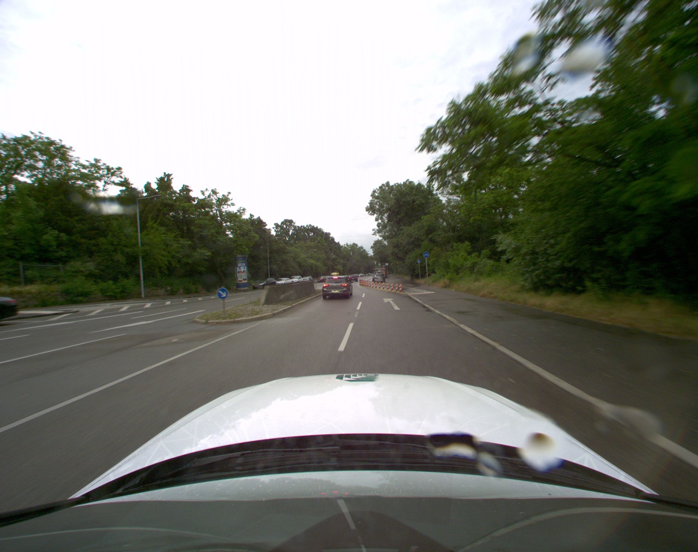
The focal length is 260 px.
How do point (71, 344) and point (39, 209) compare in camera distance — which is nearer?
point (71, 344)

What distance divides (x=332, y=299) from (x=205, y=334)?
32.1 feet

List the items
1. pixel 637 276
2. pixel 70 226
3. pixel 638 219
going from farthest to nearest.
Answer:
1. pixel 70 226
2. pixel 637 276
3. pixel 638 219

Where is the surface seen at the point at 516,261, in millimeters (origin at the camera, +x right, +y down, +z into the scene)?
(7174, -553, 11513)

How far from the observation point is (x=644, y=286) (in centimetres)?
711

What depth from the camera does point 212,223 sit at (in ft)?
94.4

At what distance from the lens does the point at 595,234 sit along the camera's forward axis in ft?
26.4

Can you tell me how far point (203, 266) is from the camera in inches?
1142

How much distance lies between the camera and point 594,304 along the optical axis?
747 cm

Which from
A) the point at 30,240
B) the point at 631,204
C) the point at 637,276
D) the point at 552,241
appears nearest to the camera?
the point at 631,204

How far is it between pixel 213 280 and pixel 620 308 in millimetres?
36138

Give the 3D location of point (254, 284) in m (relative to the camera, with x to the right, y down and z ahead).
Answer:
(-13.54, 1.39, 35.41)

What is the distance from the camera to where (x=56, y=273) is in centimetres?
1781

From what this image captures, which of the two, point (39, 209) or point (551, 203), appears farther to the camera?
point (39, 209)

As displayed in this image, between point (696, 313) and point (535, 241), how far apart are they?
5.13 metres

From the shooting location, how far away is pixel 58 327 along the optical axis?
8828mm

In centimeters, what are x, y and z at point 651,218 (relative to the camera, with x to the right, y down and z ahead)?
(634, -117, 556)

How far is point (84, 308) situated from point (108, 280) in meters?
9.49

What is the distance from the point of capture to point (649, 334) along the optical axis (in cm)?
540

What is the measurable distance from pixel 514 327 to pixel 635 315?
8.64 ft

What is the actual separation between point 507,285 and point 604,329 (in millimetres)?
7436

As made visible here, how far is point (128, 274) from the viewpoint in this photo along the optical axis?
21789 mm

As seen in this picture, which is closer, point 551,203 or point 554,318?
point 551,203
